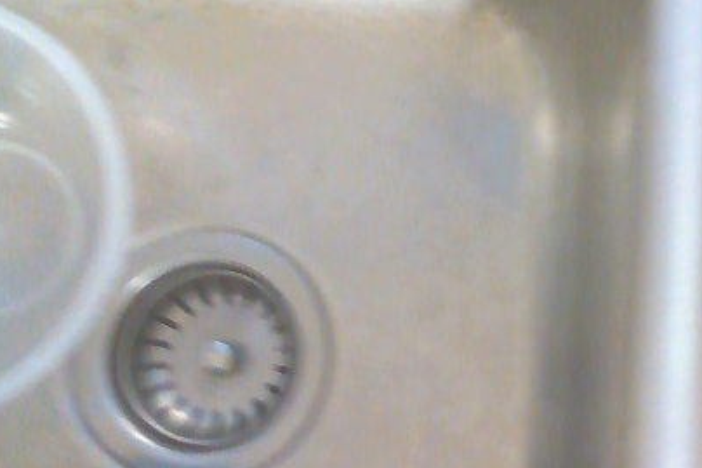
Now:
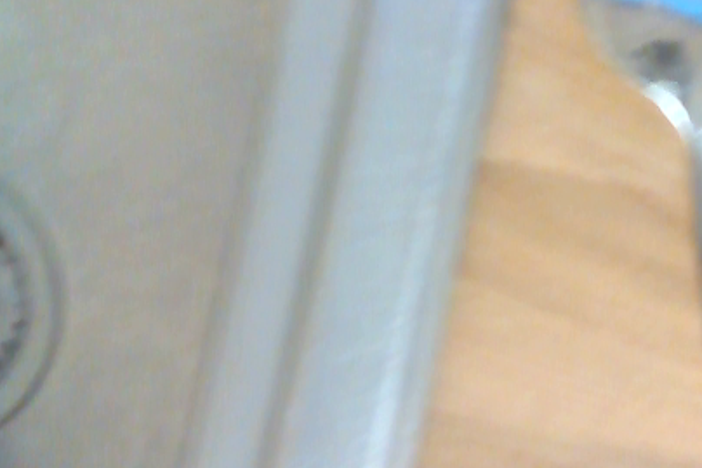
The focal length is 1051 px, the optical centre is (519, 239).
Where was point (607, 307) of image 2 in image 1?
out of view
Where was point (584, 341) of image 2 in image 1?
out of view
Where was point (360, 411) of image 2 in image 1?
out of view
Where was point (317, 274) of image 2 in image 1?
out of view
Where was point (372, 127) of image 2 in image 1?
out of view
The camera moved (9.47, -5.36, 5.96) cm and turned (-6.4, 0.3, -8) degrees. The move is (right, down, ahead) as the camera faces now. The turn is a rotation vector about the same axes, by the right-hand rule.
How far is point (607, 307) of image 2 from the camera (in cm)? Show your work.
Same point in image 1: out of view, so can't triangulate
Estimated depth ~ 21.1 cm
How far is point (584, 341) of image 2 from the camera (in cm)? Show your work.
Same point in image 1: out of view, so can't triangulate
Estimated depth ~ 21.2 cm
